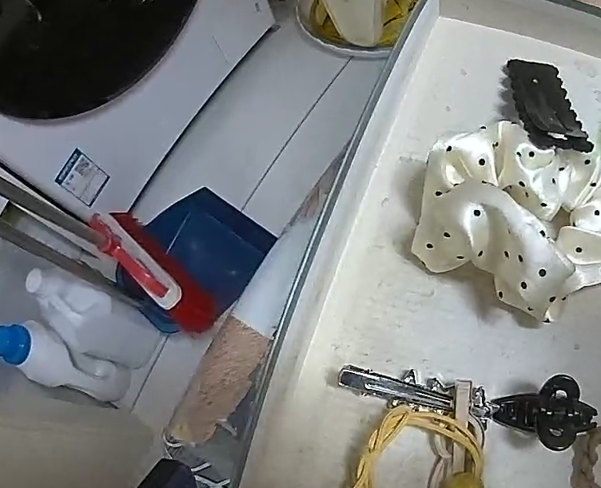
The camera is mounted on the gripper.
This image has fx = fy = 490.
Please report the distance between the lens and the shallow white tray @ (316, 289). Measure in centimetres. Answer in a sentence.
From the lens, the shallow white tray @ (316, 289) is about 20.3 centimetres away.
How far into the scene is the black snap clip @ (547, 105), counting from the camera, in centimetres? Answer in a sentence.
The estimated depth of the black snap clip @ (547, 105) from the camera is 20.6 centimetres.
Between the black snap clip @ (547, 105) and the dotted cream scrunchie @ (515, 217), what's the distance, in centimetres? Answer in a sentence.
Between the black snap clip @ (547, 105) and the dotted cream scrunchie @ (515, 217), the distance is 9.0 centimetres.
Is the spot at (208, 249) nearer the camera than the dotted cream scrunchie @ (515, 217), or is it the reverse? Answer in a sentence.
Comparing how far the spot at (208, 249) and the dotted cream scrunchie @ (515, 217) are from the camera, the nearer is the dotted cream scrunchie @ (515, 217).
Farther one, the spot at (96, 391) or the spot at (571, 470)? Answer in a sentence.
Between the spot at (96, 391) and the spot at (571, 470), the more distant from the lens is the spot at (96, 391).
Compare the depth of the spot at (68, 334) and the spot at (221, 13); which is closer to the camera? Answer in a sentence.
Between the spot at (68, 334) and the spot at (221, 13), the one closer to the camera is the spot at (68, 334).
